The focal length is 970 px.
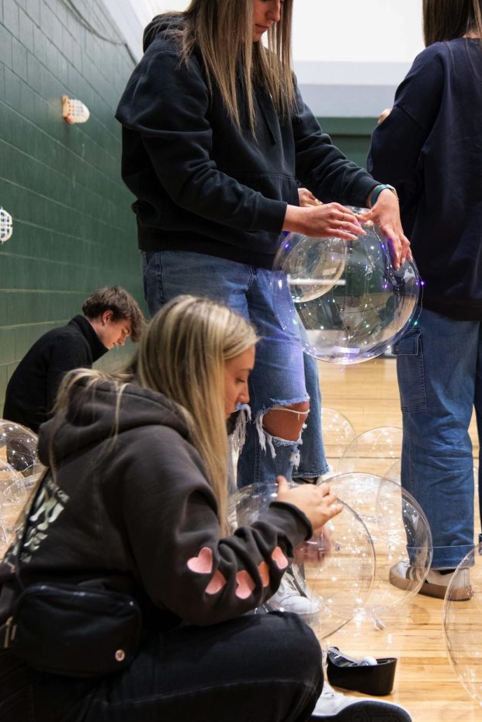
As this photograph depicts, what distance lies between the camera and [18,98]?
5.01 meters

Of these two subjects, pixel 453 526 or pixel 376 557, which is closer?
pixel 376 557

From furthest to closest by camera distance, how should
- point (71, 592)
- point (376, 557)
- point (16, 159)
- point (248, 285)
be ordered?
point (16, 159) > point (248, 285) > point (376, 557) > point (71, 592)

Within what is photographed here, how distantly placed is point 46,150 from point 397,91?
136 inches

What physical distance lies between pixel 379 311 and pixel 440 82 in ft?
2.11

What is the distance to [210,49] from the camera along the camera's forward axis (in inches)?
92.2

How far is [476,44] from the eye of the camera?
2.55m

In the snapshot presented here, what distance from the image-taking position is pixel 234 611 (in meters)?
1.51

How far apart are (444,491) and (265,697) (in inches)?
46.0

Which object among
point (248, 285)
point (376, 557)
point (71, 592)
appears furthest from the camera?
point (248, 285)

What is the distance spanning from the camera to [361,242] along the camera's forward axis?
2389 mm

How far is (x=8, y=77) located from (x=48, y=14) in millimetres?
1006

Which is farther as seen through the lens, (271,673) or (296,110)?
(296,110)

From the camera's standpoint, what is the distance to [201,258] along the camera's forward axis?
93.4 inches

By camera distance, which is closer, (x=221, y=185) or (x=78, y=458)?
(x=78, y=458)

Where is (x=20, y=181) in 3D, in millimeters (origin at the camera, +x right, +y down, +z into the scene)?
(-1150, -940, 5102)

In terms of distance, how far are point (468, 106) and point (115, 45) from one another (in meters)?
6.16

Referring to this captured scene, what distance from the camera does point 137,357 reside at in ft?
5.50

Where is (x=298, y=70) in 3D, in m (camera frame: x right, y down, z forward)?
(0.69, -3.46, 11.60)

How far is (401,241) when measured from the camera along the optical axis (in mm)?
2350

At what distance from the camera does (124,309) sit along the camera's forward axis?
399cm

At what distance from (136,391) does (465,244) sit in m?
1.25

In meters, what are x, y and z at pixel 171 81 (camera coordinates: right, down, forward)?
(-0.16, -0.65, 2.28)
